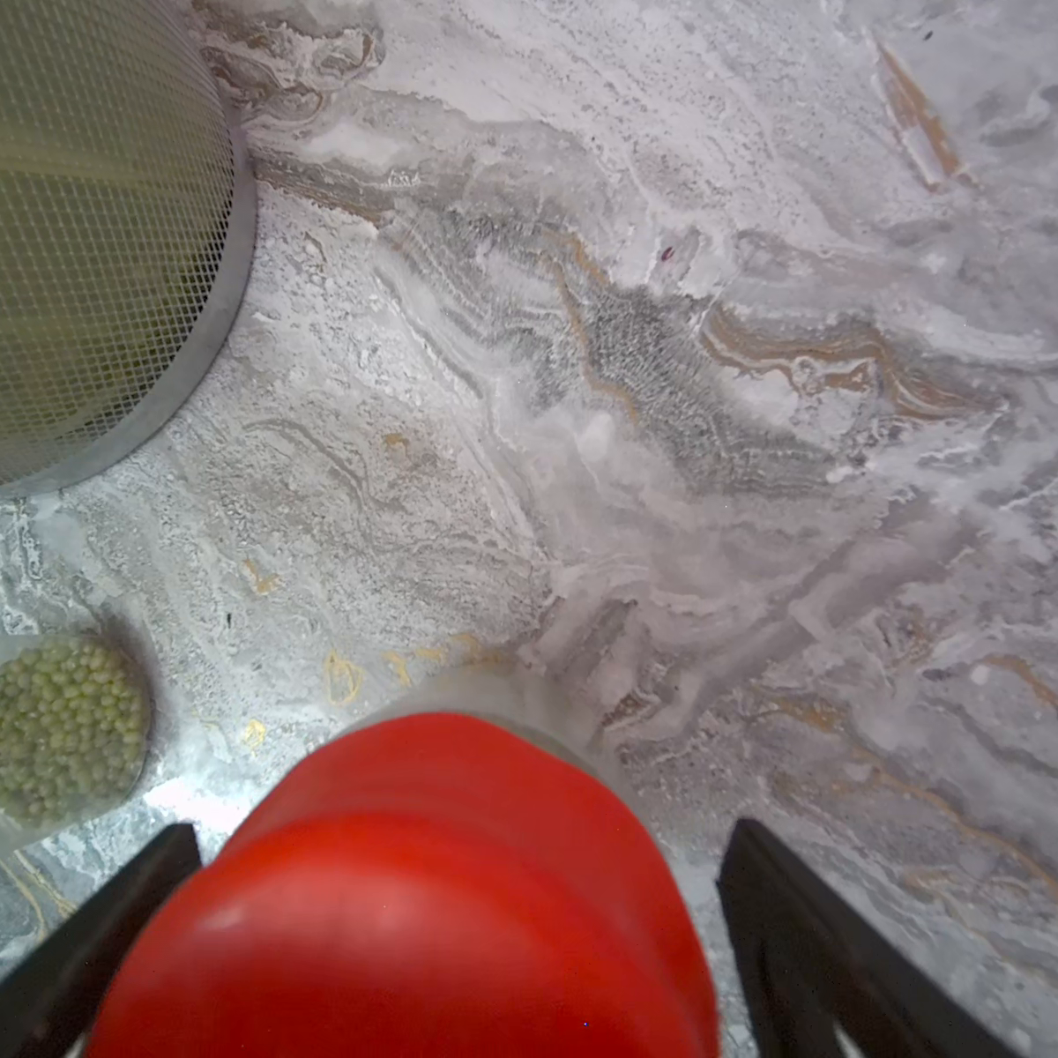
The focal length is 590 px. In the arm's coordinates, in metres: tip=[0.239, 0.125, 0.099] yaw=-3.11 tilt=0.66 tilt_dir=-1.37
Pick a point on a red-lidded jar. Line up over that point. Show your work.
Red-lidded jar: at (428, 870)
Where the gripper would land: (495, 753)
Gap right in the image ≈ 0.003 m
Gap up in the image ≈ 0.013 m (as if seen from straight overhead; perspective puts the point's pixel below the landing spot)
Image right, in the arm's axes = (cos(yaw), sin(yaw)) = (cos(-3.11), sin(-3.11)) = (-1.000, -0.032)
Image up, in the arm's axes = (-sin(yaw), cos(yaw)) = (0.032, -1.000)
Move = gap right × image right + gap up × image up = 0.003 × (-1.000, -0.032) + 0.013 × (0.032, -1.000) = (-0.003, -0.013) m
New position = tip + move = (0.239, 0.125) + (-0.003, -0.013) = (0.236, 0.112) m
Length of the move = √((-0.003)² + (-0.013)²) = 0.013 m
Lined up to begin with (within 0.02 m)? 0.013 < 0.02, so yes
